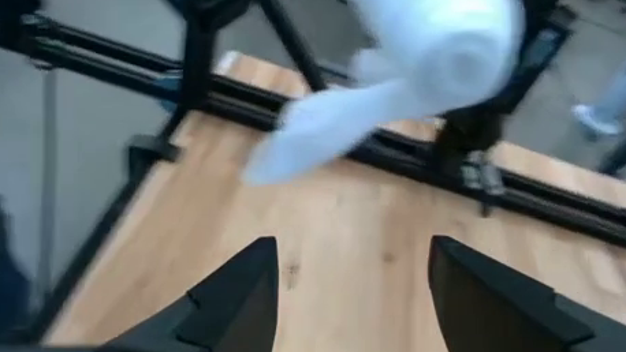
Q: How far is the point at (301, 220) from where the picture was taken? [centimetres] Use a full sentence.
A: From the viewpoint of this photo, the point at (301, 220) is 51.1 centimetres away.
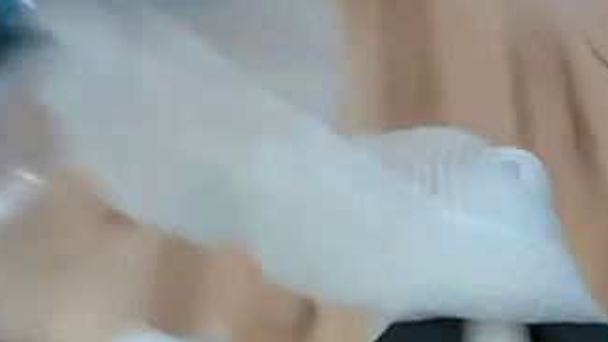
Q: How far is the point at (459, 128) from where the picture was taken? [centimetres] Use a full sentence.
A: From the viewpoint of this photo, the point at (459, 128) is 38.0 centimetres away.
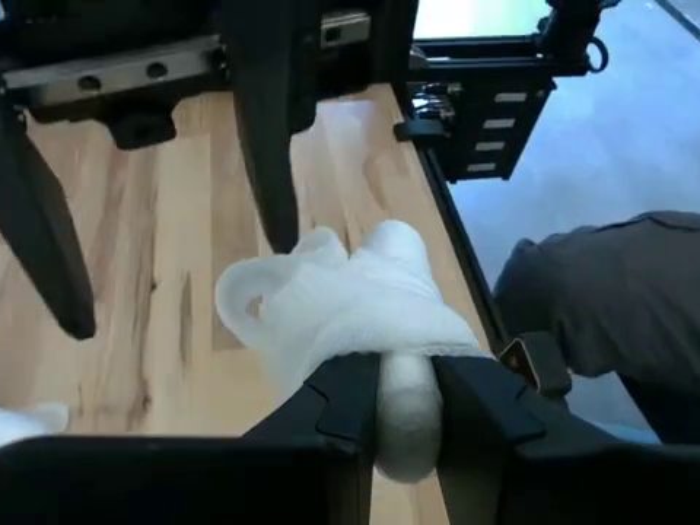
Q: How far is the point at (343, 235) from where the picture was taken? [centimetres] Use a full sentence.
A: From the viewpoint of this photo, the point at (343, 235) is 46.4 centimetres away.
